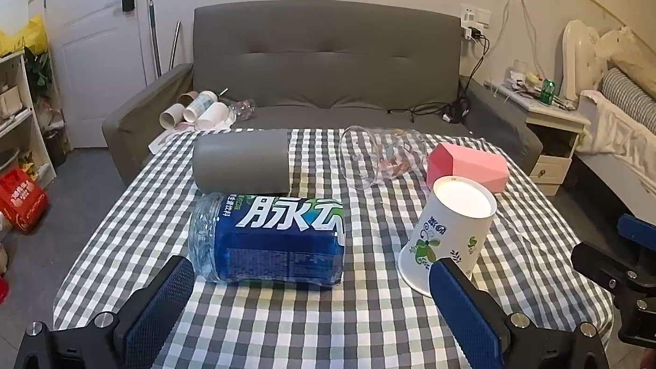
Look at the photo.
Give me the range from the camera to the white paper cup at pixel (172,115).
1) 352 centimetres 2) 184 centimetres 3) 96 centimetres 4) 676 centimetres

3

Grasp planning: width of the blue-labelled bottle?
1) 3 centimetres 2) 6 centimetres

2

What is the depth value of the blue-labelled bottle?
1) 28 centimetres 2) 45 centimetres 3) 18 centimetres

3

